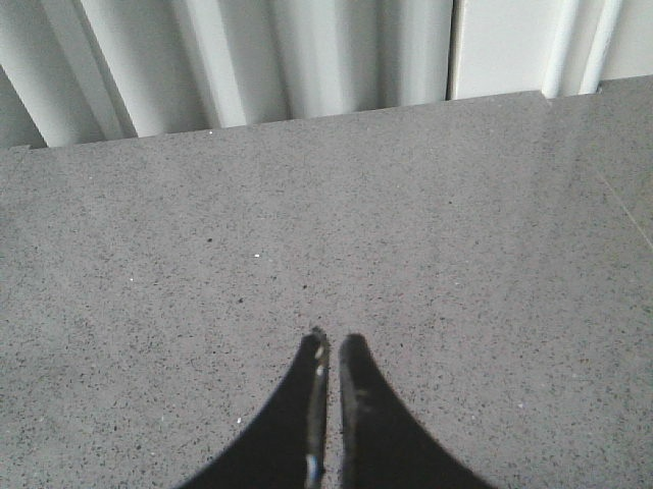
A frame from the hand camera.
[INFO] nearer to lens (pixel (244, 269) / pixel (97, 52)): Pixel (244, 269)
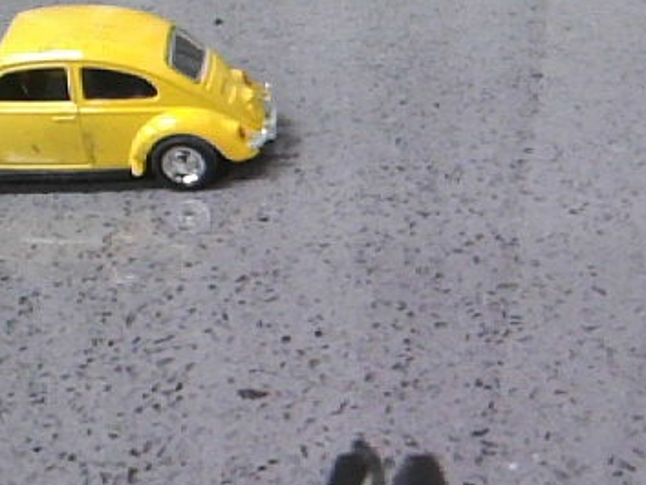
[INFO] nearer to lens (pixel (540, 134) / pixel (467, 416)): Pixel (467, 416)
